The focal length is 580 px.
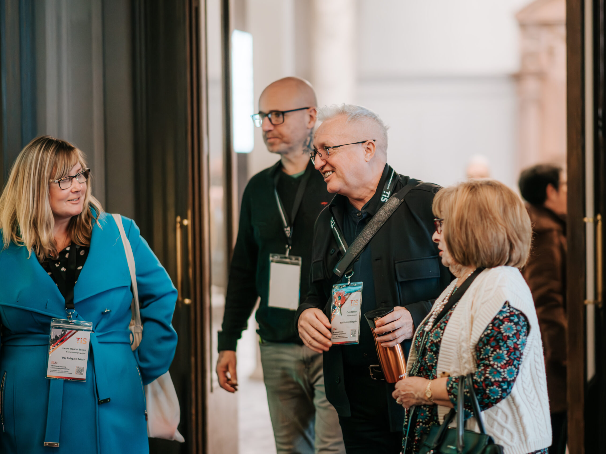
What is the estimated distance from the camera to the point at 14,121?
8.18ft

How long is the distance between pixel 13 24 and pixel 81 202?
1131 millimetres

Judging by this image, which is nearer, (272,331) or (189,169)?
(272,331)

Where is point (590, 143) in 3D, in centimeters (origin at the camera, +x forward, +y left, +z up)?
(246, -123, 36)

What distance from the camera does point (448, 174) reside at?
886 centimetres

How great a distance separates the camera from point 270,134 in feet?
8.09

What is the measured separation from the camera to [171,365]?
3.05 m

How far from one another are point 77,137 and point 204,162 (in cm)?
63

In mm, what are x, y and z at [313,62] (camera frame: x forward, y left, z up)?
(6613, -116, 1897)

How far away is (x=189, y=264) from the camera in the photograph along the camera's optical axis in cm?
298

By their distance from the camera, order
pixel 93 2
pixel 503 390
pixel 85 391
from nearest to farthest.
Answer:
pixel 503 390, pixel 85 391, pixel 93 2

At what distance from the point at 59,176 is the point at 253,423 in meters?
3.11

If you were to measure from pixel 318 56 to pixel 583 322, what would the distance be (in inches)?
192

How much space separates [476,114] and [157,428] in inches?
334

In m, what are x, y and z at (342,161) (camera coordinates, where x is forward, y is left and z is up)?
(1.90, -0.13, 0.22)

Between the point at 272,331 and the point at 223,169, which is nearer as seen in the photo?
the point at 272,331

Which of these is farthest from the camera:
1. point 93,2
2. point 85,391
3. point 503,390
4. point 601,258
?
point 93,2

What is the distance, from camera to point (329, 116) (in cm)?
199

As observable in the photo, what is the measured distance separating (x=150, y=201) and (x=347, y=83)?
415cm

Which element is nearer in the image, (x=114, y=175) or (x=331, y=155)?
(x=331, y=155)

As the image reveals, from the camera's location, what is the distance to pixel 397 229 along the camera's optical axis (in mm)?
1860

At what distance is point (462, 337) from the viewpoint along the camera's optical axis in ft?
4.53

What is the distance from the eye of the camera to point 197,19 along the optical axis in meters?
2.99
